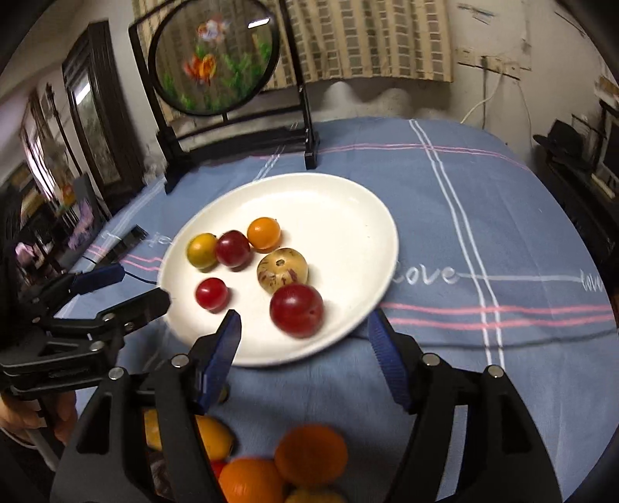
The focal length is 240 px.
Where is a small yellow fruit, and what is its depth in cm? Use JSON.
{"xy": [200, 248], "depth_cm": 24.2}
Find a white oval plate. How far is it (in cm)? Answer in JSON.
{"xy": [342, 229], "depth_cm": 25.8}
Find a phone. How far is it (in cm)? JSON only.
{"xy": [136, 235], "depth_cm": 36.1}
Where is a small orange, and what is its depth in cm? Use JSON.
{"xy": [312, 454], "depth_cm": 9.9}
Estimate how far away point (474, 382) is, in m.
0.062
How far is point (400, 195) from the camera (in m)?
0.287
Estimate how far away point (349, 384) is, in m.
0.152
